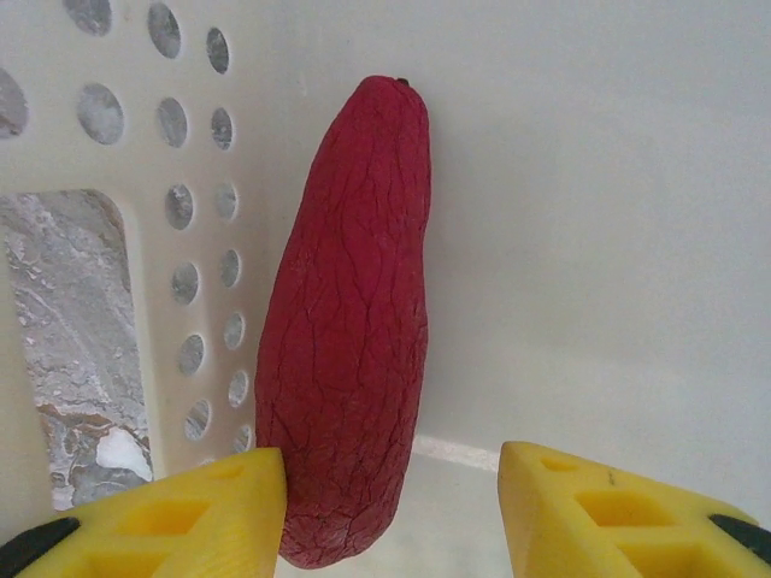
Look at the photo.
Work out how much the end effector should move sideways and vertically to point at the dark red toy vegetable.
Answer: To point right at the dark red toy vegetable, I need to shift 0.3 inches to the left and 1.0 inches up.
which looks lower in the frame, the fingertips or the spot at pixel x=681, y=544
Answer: In the frame, the spot at pixel x=681, y=544 appears lower than the fingertips.
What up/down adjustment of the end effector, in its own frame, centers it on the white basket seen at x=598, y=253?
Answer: Seen from the wrist camera, the white basket sits off the gripper axis vertically, at 1.3 inches up.
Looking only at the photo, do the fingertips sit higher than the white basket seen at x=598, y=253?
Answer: No.
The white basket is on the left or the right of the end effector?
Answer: Compared with the jaws, the white basket is off to the right.
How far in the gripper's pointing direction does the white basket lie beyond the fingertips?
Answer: Along where the gripper points, the separation between its tips and the white basket is 1.2 inches.
